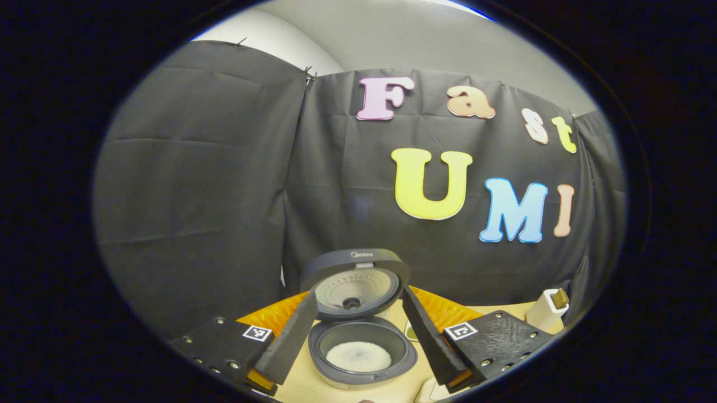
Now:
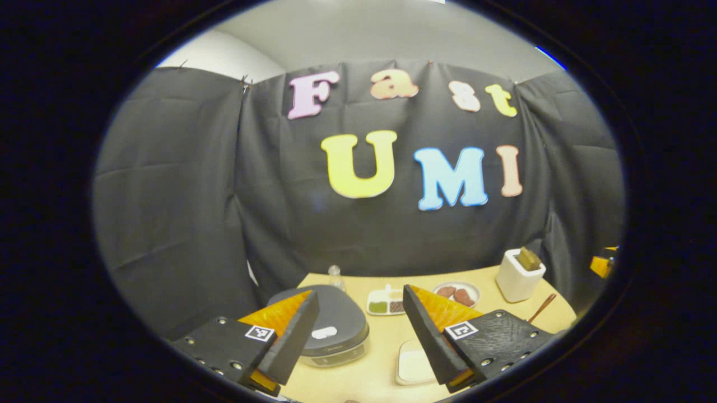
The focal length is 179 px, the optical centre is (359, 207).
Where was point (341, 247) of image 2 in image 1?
hidden
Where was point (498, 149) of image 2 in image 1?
[559, 187]
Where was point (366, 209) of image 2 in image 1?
[425, 231]
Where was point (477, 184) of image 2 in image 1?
[536, 222]
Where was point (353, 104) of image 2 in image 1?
[429, 117]
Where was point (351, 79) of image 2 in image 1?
[426, 89]
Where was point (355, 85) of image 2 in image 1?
[430, 96]
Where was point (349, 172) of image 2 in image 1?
[418, 189]
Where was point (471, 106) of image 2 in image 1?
[541, 137]
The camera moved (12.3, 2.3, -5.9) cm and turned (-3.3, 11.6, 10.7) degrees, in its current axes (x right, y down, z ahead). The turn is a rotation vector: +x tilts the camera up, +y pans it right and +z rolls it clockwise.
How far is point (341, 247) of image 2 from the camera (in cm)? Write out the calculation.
In image 1: hidden, so can't triangulate
Depth by eye: about 88.1 cm
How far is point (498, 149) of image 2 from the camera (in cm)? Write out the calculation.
In image 1: (559, 187)
Lens distortion: too large to triangulate
Depth by eye: about 69.1 cm
